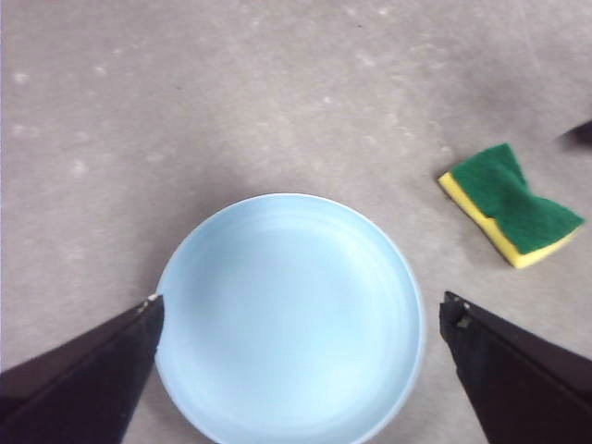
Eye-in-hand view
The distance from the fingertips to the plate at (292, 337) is 20.8 cm.
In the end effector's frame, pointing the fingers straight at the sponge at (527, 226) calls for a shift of 18.6 cm right and 5.3 cm down.
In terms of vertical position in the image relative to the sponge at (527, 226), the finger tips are further down.
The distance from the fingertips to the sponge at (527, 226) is 28.7 cm.
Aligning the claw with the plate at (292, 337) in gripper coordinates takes 0.8 cm left and 12.9 cm down.
